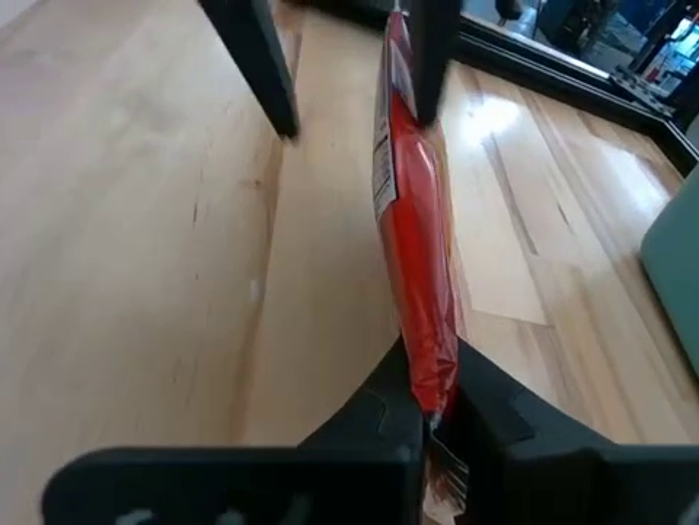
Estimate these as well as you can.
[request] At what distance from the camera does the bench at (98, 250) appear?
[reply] 0.168 m
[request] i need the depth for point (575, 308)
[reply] 0.235 m
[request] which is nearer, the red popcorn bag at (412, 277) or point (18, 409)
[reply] the red popcorn bag at (412, 277)
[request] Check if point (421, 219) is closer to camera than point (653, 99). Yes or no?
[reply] yes
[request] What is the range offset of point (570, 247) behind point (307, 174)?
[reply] 0.037 m
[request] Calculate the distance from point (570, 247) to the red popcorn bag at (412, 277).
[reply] 0.219 m
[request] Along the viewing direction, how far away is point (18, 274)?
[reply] 0.152 m
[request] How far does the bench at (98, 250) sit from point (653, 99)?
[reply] 0.572 m
